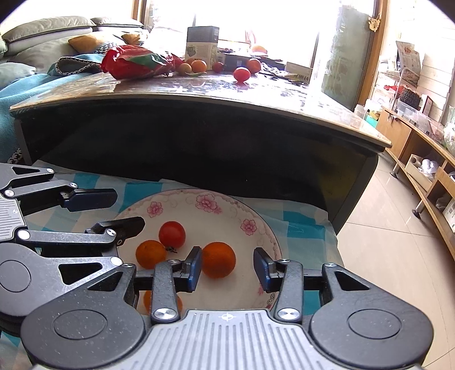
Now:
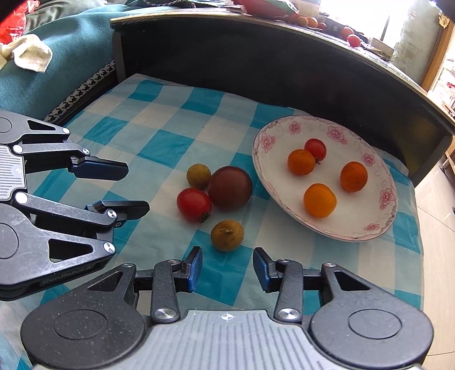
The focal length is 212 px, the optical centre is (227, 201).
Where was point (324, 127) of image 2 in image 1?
[192, 199]
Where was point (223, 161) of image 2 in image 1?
hidden
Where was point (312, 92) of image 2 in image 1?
[178, 158]
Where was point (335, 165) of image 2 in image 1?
[202, 245]
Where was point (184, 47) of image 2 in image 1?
[61, 134]
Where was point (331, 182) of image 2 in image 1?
hidden
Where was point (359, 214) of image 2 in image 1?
[227, 306]
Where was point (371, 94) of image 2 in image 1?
[246, 140]
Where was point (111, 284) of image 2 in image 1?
on the gripper
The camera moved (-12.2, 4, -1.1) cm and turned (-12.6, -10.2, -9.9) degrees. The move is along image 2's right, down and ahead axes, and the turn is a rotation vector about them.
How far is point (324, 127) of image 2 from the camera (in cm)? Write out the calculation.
In image 1: (192, 199)
Lens distortion: too large to triangulate
Depth by eye ~ 24.9 cm
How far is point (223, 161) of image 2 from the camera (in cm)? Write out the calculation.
In image 1: hidden, so can't triangulate
Depth by eye ~ 23.8 cm
